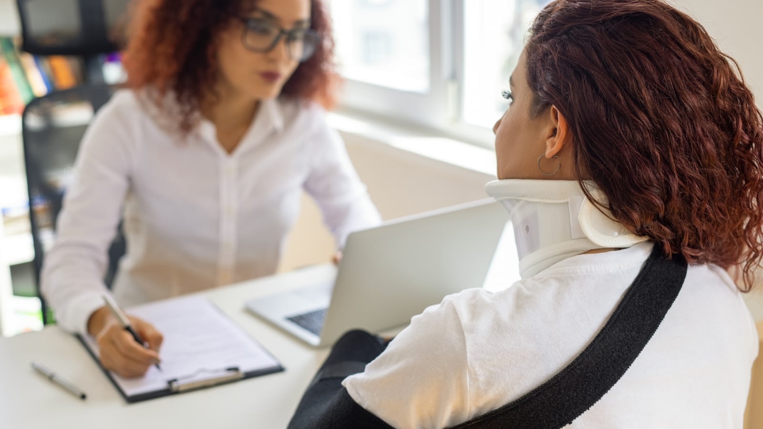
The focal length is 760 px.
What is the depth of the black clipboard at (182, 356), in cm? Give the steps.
Endpoints: (102, 370), (254, 339)
Actual size ≈ 24.4 cm
Size in pixels = sqrt((254 - 102)^2 + (370 - 339)^2) = 155 px
Depth = focal length * actual size / size in pixels = 760 * 24.4 / 155 = 119.6 cm
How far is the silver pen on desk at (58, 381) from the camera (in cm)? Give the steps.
Endpoints: (30, 363), (86, 397)
Actual size ≈ 10.3 cm
Size in pixels = sqrt((86 - 30)^2 + (397 - 363)^2) = 66 px
Depth = focal length * actual size / size in pixels = 760 * 10.3 / 66 = 118.6 cm
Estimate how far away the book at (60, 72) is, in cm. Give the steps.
Endpoints: (57, 55), (66, 88)
Actual size ≈ 13.5 cm
Size in pixels = sqrt((66 - 57)^2 + (88 - 55)^2) = 34 px
Depth = focal length * actual size / size in pixels = 760 * 13.5 / 34 = 301.8 cm
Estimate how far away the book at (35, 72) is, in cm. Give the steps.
Endpoints: (24, 52), (43, 95)
Actual size ≈ 18.1 cm
Size in pixels = sqrt((43 - 24)^2 + (95 - 52)^2) = 47 px
Depth = focal length * actual size / size in pixels = 760 * 18.1 / 47 = 292.7 cm
